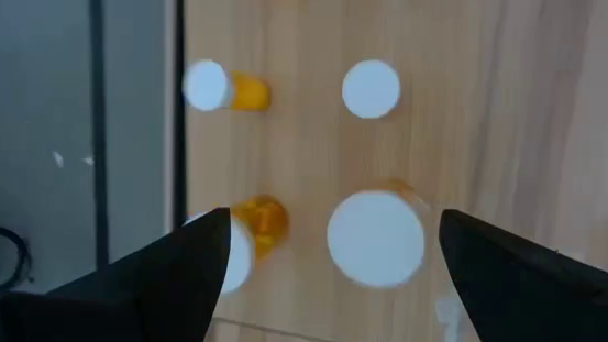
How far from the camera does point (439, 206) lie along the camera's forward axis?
0.717 feet

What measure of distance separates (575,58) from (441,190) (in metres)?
0.100

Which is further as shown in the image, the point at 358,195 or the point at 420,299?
the point at 420,299

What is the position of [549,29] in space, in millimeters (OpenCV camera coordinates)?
(133, -77, 187)

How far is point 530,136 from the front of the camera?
0.198 meters

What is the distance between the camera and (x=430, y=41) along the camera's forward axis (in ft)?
0.662

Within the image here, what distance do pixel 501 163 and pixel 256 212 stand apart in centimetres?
15.0

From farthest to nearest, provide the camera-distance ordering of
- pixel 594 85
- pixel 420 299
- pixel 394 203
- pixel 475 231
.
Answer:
pixel 420 299
pixel 594 85
pixel 394 203
pixel 475 231

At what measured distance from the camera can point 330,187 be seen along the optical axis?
23.6cm

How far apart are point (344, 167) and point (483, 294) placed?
151 millimetres

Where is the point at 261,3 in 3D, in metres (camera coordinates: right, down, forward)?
(-0.027, -0.107, 0.226)

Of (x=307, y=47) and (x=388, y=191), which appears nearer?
(x=388, y=191)

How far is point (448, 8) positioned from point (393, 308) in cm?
19.0

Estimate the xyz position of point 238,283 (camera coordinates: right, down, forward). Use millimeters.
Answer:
(-34, 57, 183)

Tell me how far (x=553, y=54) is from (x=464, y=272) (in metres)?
0.162

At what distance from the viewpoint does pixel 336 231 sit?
15.9 centimetres

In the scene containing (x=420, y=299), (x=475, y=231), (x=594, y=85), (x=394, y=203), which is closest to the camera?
(x=475, y=231)

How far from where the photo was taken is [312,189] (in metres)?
0.240

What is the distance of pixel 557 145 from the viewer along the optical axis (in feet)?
0.641

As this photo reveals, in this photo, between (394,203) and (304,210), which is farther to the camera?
(304,210)

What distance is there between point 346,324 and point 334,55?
0.599ft

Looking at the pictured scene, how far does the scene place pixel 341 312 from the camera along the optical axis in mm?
250

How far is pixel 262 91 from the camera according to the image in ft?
0.735
